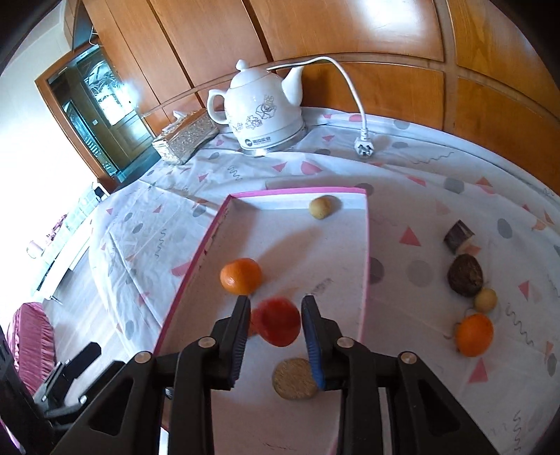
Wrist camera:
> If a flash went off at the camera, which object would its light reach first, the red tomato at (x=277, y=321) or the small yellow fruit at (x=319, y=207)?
the red tomato
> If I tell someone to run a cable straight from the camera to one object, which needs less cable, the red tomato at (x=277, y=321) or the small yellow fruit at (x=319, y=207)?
the red tomato
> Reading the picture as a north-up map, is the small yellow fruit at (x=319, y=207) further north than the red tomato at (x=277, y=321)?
yes
